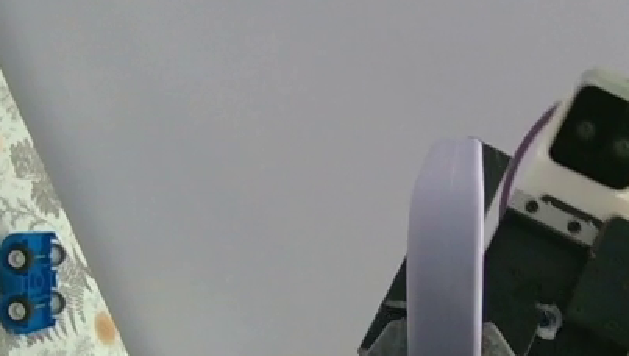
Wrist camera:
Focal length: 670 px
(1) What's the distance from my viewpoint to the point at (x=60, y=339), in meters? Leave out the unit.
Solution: 0.749
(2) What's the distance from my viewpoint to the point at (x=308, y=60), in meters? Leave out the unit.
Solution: 0.802
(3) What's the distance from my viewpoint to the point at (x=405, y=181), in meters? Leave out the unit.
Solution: 0.804
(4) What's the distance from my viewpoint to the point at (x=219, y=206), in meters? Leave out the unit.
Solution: 0.846
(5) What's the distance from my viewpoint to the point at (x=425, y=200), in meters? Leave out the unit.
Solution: 0.104
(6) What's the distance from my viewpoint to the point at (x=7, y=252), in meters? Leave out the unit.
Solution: 0.681
